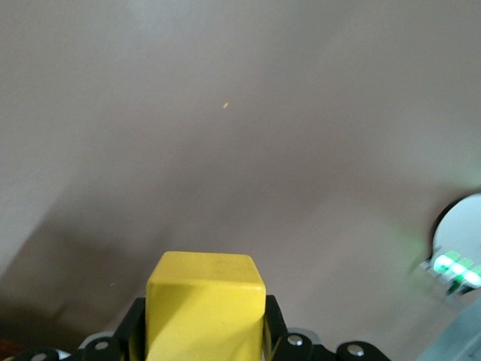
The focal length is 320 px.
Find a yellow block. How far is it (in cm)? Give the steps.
Pixel: (205, 296)
Edges: (146, 321), (261, 325)
Span in pixels = sqrt((261 - 146)^2 + (325 - 321)^2) = 115 px
Physical span ≈ 4.8 cm
Distance = focal length * physical span / span in pixels = 320 * 4.8 / 115 = 13.4 cm
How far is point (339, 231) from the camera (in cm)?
54.9
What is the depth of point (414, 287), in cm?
64.3
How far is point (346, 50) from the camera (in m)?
0.445
